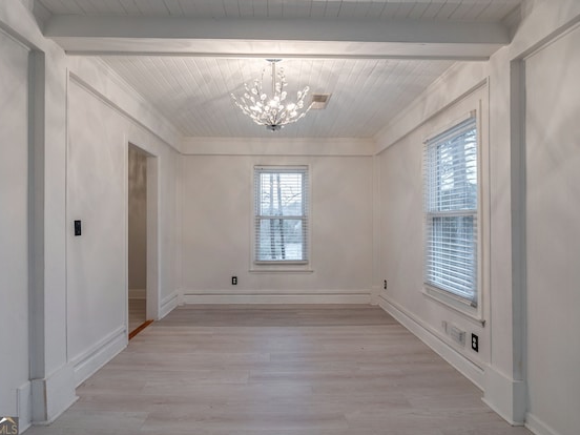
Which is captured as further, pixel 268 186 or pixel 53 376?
pixel 268 186

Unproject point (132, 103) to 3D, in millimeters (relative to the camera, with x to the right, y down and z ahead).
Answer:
(-1590, -1153, 3235)

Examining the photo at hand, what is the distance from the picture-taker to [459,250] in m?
2.87

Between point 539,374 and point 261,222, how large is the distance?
3759 millimetres

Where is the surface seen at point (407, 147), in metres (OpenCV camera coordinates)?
(1.42, -0.85, 3.91)

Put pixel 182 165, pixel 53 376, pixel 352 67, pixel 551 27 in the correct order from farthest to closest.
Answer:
pixel 182 165, pixel 352 67, pixel 53 376, pixel 551 27

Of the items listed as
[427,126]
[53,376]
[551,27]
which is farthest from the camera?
[427,126]

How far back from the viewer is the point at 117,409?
220 centimetres

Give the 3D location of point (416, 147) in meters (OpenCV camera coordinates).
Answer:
(1.43, -0.79, 3.64)

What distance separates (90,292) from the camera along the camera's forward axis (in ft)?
8.83

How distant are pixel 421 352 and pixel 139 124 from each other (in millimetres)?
3786

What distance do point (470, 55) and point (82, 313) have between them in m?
3.48

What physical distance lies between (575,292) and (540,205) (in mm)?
518

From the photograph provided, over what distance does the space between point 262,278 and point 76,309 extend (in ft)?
9.26

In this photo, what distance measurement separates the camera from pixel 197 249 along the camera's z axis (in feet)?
16.3

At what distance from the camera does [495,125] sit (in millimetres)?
2230

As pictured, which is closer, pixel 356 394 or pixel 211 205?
pixel 356 394

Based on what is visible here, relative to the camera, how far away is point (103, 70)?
8.81ft

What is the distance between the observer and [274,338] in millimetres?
3514

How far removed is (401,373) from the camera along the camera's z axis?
2.75 meters

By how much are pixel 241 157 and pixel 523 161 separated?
3711 millimetres

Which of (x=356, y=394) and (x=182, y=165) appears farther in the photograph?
(x=182, y=165)

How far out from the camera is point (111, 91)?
2.84m
